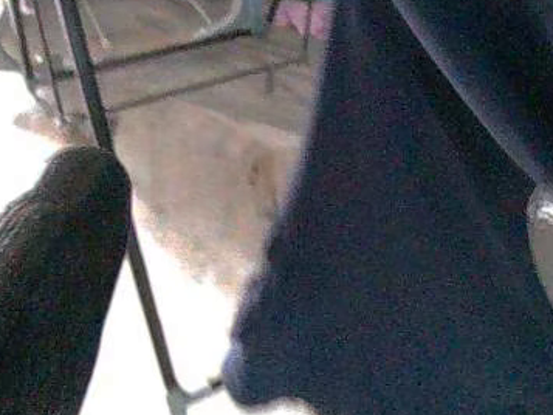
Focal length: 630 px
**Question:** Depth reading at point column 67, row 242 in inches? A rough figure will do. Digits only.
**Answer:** 3

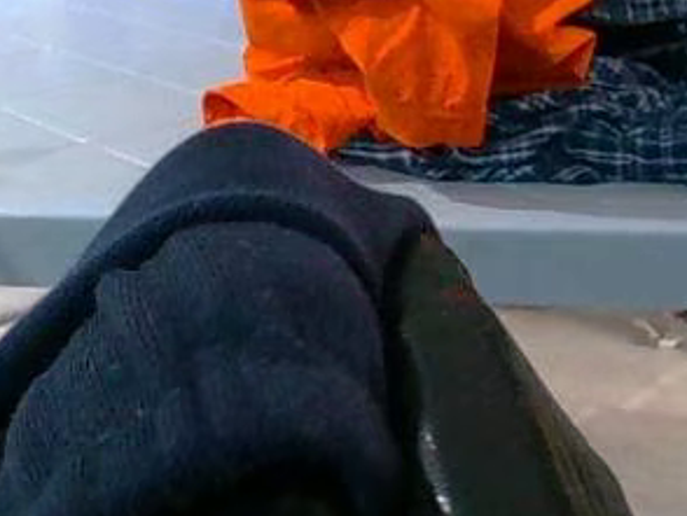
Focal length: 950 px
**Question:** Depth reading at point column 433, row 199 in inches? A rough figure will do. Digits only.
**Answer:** 19

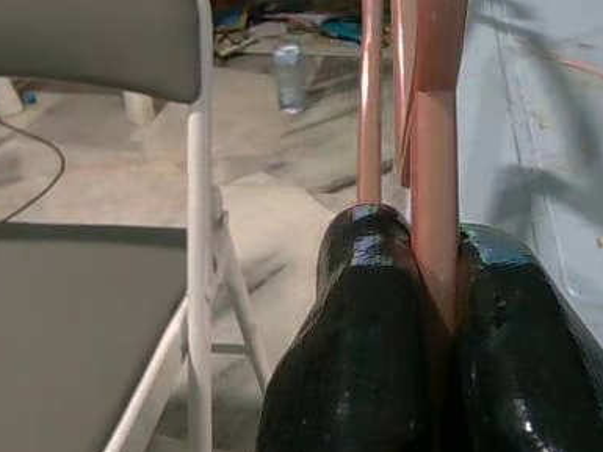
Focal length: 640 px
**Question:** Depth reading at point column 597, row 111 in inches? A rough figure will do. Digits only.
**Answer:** 8

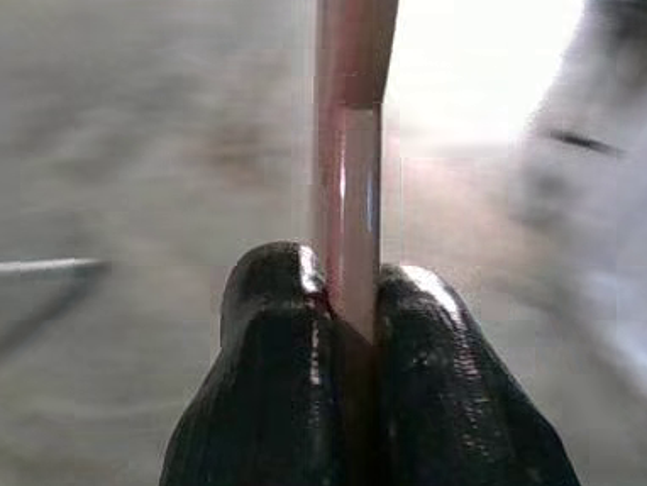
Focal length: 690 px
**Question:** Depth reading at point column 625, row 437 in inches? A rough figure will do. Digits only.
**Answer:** 37

